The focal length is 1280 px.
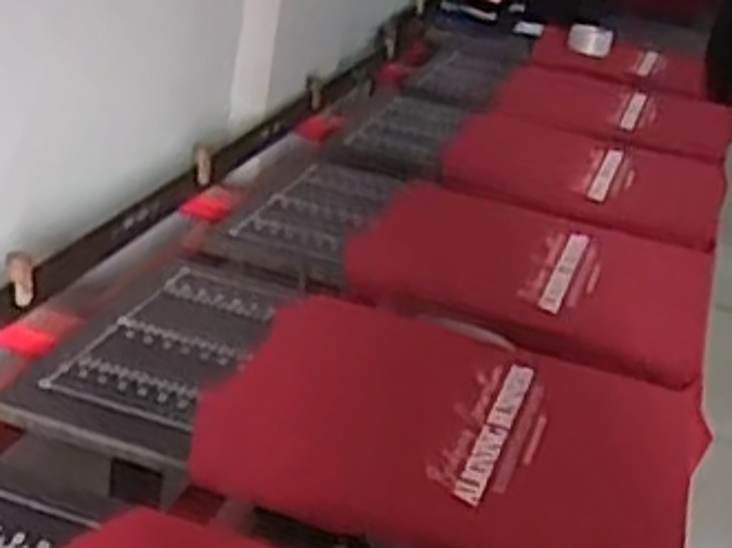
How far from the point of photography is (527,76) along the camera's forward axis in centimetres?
293.5

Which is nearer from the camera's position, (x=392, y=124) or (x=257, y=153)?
(x=257, y=153)

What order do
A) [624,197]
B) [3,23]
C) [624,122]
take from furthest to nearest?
[624,122] > [624,197] > [3,23]

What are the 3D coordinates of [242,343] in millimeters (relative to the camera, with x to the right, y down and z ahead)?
(-131, 74, 1348)

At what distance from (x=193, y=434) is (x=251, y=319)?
0.28m

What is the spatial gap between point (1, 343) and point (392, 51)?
169.5 cm

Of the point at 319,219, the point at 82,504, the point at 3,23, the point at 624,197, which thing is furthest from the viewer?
the point at 624,197

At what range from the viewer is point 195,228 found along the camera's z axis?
167.7cm

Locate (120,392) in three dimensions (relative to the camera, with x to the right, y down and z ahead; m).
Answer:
(-0.231, 0.111, 1.190)

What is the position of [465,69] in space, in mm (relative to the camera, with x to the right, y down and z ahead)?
(224, -463, 2913)

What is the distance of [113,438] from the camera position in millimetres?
1140

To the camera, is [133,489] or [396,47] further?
[396,47]

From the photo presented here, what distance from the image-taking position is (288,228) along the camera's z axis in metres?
1.74

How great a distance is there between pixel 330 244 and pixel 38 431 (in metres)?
0.68

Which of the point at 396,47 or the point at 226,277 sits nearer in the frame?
the point at 226,277

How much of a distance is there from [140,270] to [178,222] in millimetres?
140

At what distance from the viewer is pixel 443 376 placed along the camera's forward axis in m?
1.41

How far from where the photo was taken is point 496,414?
1.28 m

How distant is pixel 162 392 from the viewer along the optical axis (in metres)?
1.19

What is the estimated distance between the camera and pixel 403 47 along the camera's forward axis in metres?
2.93

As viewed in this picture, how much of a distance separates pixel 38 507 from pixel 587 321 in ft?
2.71

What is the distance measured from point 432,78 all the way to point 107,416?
1901 millimetres

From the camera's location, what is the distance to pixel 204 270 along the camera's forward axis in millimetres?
1529
